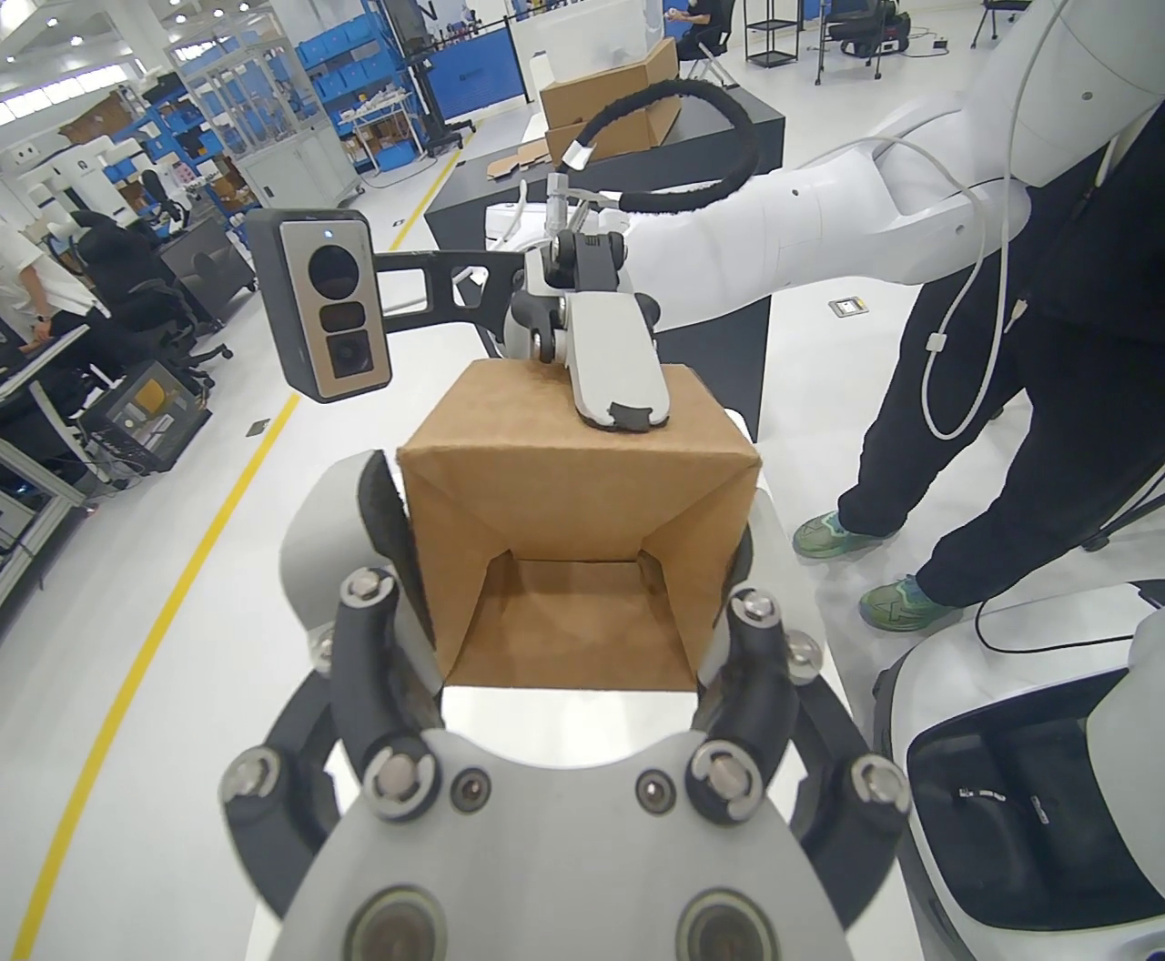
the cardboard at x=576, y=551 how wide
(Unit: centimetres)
7.4 cm

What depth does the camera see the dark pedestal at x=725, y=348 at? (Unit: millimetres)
1115 mm

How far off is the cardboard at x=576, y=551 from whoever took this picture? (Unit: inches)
4.7 in

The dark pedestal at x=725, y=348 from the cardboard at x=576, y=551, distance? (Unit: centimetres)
113.7 cm

